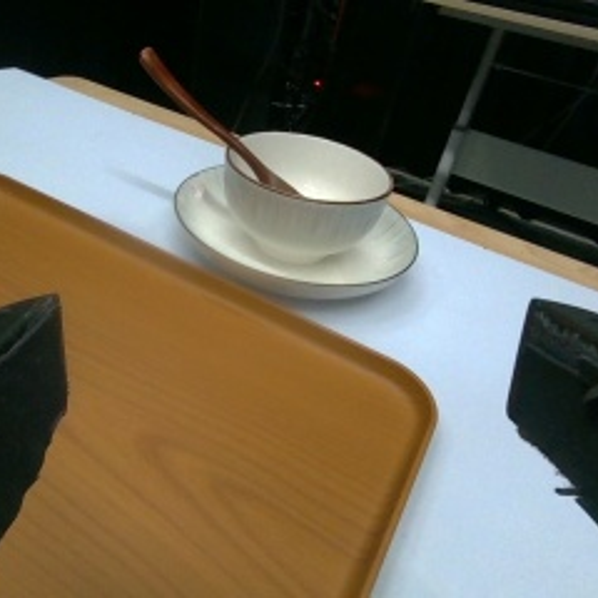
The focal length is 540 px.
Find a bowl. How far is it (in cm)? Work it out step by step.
Pixel: (310, 227)
Edges: (227, 198), (387, 198)
Span in the image = 387 - 227 = 160 px
Real span ≈ 10.1 cm
Distance from the camera = focal length · real span / span in the image = 540 · 10.1 / 160 = 34.1 cm
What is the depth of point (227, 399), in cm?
27.6
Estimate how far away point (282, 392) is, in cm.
28.6
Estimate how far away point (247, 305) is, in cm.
33.5
